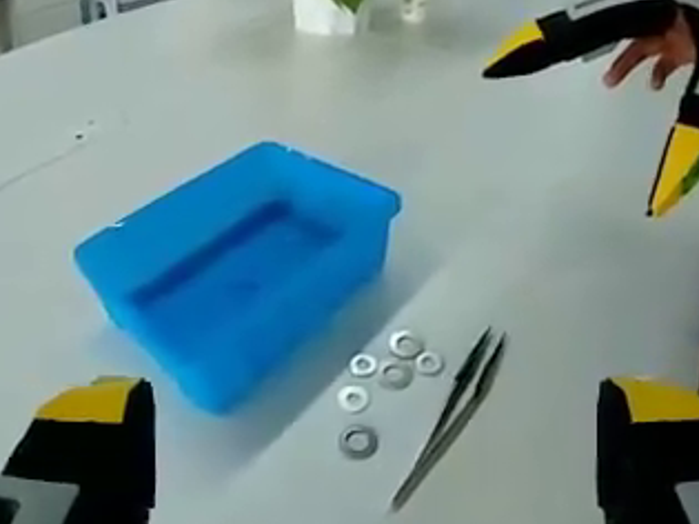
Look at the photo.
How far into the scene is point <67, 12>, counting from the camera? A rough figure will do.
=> The camera is 76 inches from point <67, 12>.
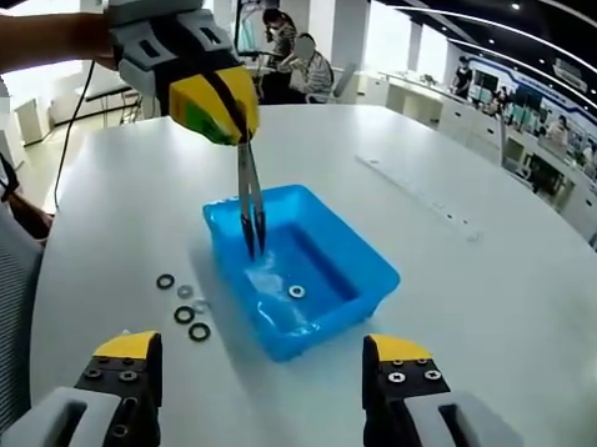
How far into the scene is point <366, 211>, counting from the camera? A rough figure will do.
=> The camera is 15 inches from point <366, 211>.
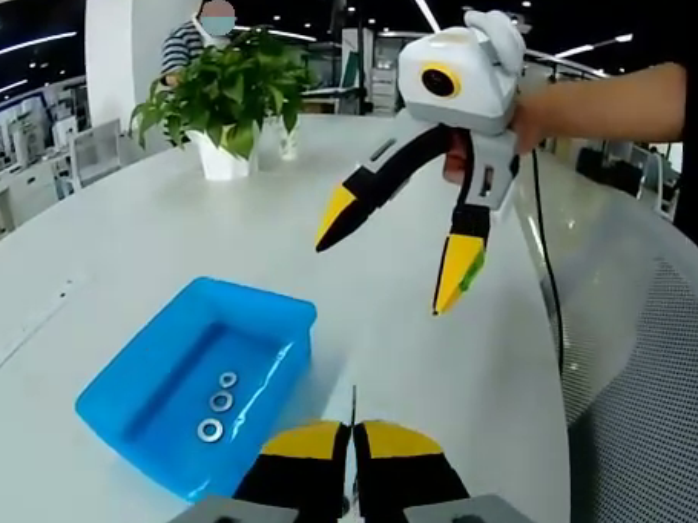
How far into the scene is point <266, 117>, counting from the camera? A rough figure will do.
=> The camera is 25 inches from point <266, 117>.
